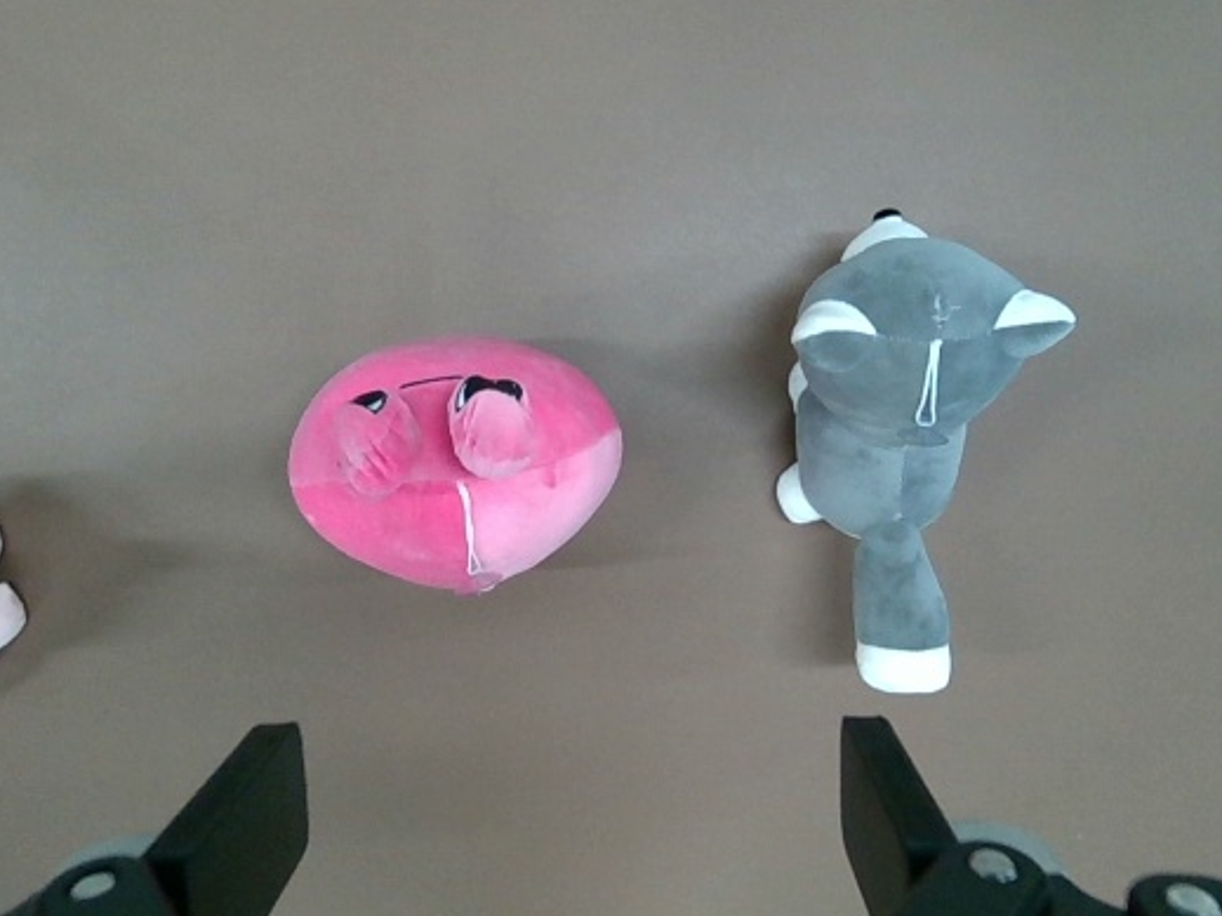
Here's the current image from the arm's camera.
**Question:** Could a parallel gripper set to 98 mm close around the pink toy located at (x=453, y=460)? Reply YES or NO.
**Answer:** NO

